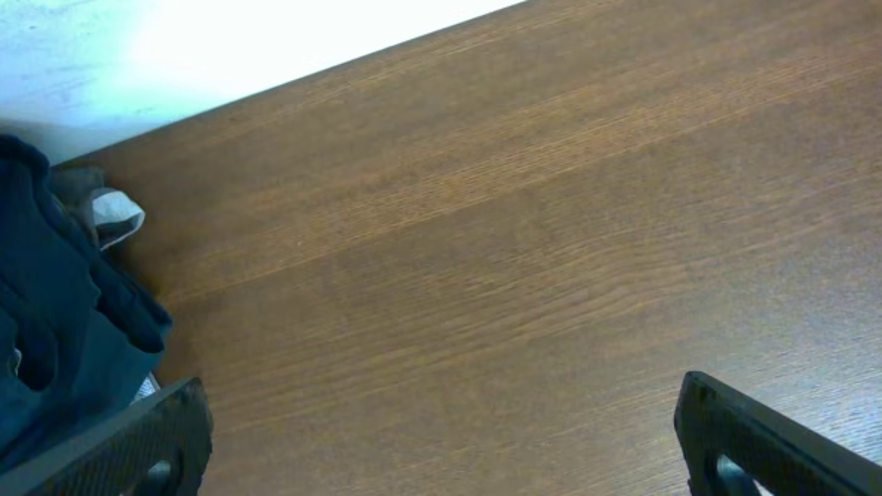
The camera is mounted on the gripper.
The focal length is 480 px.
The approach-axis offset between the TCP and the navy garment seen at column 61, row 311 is 18.5cm.
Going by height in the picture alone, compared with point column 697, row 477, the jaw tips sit higher.
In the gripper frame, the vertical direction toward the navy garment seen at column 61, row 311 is down.
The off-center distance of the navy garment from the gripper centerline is 25.1cm left.
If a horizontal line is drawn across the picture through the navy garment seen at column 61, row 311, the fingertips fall below it.
